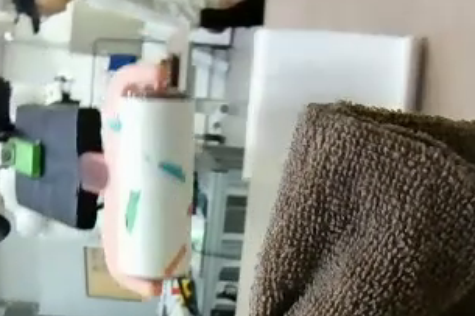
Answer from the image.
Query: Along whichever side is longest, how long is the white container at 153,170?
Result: 97 mm
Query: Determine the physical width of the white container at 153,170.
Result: 41 mm
